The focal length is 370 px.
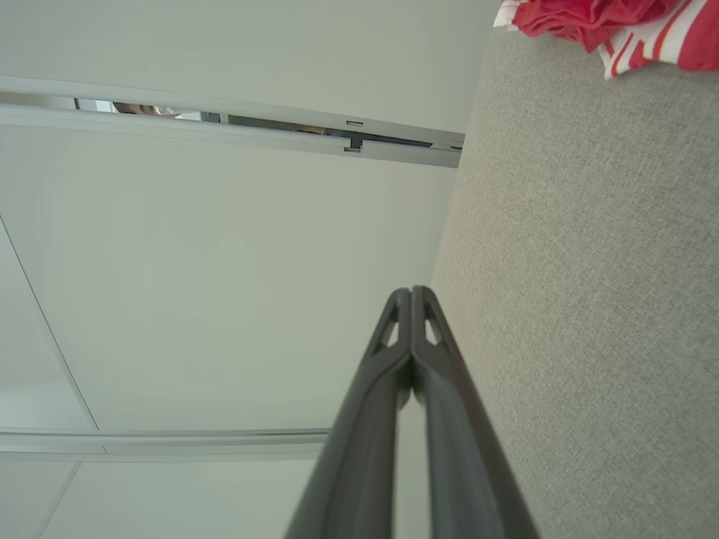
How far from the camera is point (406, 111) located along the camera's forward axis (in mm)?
762

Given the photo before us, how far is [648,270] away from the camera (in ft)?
0.518

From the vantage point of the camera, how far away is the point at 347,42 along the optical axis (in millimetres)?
693

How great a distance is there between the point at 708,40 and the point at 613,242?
3.69 inches

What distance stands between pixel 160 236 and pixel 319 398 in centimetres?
68.7

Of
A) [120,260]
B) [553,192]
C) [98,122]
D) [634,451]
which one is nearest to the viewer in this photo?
[634,451]

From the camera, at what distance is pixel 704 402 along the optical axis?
0.132m

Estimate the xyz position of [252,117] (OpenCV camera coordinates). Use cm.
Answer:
(-21.6, -31.1, 77.2)

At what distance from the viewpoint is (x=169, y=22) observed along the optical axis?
2.226ft

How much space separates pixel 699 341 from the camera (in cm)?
13.5

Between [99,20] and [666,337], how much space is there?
0.928 m

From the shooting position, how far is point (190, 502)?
1.105 metres

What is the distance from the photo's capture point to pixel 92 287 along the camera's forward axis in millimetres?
985

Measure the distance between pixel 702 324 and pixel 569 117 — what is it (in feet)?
0.479

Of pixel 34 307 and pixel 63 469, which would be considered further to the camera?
pixel 63 469

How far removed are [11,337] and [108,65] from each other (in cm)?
81.1

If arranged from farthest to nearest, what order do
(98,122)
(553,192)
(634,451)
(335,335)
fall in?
(335,335) → (98,122) → (553,192) → (634,451)

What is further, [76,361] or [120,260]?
[76,361]

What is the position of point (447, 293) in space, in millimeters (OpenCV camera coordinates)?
(105, 28, 432)

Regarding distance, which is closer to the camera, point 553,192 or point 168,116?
point 553,192

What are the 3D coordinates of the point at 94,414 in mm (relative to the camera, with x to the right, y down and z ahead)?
(-840, 462, 1238)

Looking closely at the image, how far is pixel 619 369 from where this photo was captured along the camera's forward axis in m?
0.173

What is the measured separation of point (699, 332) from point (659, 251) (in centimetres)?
3.9
